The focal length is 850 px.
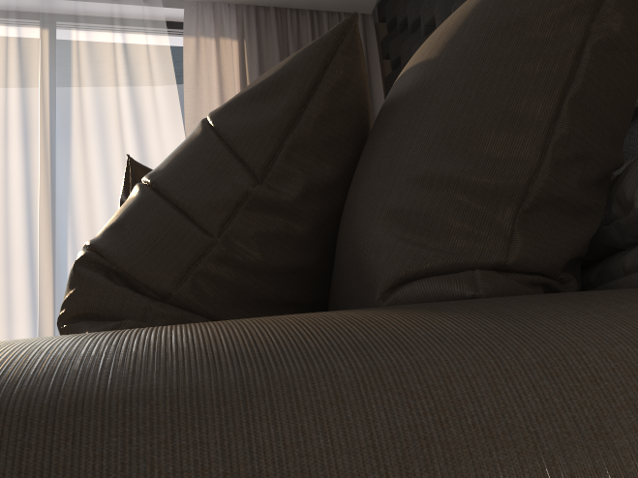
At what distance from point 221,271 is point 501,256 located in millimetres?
376

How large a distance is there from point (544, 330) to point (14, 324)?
3.43 meters

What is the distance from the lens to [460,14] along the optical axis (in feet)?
3.27

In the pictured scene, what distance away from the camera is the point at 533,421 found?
0.43 m

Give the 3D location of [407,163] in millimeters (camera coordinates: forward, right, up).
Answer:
(926, 97, 83)

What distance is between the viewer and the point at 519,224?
876 millimetres

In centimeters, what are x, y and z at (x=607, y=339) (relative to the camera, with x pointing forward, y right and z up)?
(49, 17, -6)

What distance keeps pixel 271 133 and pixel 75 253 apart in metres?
2.83

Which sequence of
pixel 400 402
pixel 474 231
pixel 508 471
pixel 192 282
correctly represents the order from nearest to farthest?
pixel 508 471 < pixel 400 402 < pixel 474 231 < pixel 192 282

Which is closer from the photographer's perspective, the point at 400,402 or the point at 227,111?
the point at 400,402

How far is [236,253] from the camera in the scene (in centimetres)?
107

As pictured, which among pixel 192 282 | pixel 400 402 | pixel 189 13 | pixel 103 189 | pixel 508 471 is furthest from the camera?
pixel 189 13

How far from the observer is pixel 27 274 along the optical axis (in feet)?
12.1

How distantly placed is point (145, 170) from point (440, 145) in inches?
27.8

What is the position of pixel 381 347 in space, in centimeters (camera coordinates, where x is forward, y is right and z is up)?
(49, 4, -6)

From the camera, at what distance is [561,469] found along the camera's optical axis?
41 centimetres

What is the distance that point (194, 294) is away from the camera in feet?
3.50

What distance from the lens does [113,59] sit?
155 inches

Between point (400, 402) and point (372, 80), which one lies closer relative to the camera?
point (400, 402)

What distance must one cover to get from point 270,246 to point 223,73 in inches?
121

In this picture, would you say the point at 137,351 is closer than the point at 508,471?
No

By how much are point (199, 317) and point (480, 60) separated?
46 centimetres

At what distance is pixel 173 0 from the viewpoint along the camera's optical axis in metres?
4.15
